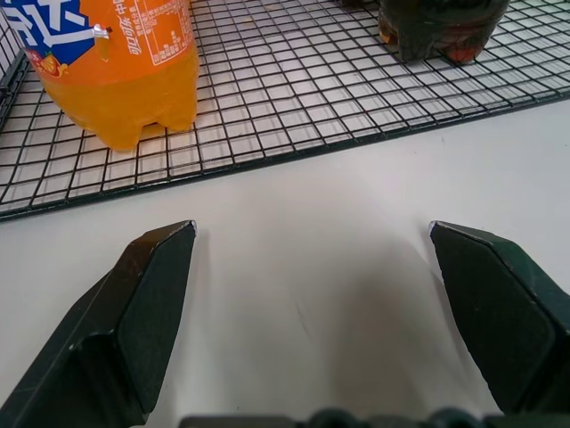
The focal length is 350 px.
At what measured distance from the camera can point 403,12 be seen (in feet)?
0.514

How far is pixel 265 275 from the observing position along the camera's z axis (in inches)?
4.27

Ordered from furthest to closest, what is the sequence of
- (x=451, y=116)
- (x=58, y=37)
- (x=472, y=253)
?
(x=451, y=116)
(x=58, y=37)
(x=472, y=253)

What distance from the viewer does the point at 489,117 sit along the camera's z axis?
153 millimetres

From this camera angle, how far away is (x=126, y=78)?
126 millimetres

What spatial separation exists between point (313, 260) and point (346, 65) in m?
0.123

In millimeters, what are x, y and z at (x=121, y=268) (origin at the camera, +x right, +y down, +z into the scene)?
(-33, 11, 71)

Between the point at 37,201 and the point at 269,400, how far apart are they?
0.370 ft

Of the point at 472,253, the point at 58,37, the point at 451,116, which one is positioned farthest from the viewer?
the point at 451,116

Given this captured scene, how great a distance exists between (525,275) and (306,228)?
6.5 cm

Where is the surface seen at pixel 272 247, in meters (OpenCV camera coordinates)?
(-0.004, 0.010, 0.114)

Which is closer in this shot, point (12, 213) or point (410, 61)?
point (12, 213)

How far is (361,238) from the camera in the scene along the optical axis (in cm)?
11.5

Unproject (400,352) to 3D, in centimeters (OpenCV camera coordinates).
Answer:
(3.0, 3.6, 9.1)

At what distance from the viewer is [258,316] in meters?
0.100

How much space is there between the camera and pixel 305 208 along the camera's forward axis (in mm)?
123

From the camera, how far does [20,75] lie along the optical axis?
197 millimetres

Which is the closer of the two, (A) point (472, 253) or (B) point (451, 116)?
(A) point (472, 253)

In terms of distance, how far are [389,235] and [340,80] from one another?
9.7 centimetres

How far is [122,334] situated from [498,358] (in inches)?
2.87

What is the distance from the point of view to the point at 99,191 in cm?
13.4

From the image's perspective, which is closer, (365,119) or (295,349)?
(295,349)

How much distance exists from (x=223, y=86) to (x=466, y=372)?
0.521 ft
